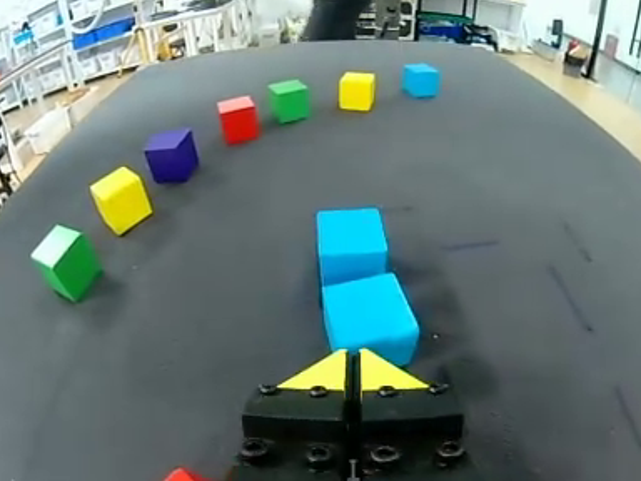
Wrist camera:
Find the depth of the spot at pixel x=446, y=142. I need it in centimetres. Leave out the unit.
27.6
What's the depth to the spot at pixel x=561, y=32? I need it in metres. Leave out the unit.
3.168
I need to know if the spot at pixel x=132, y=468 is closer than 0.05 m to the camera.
No.
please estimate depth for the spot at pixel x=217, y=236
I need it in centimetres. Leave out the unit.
20.7
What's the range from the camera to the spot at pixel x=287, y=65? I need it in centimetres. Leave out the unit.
45.7
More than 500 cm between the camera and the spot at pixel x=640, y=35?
No.
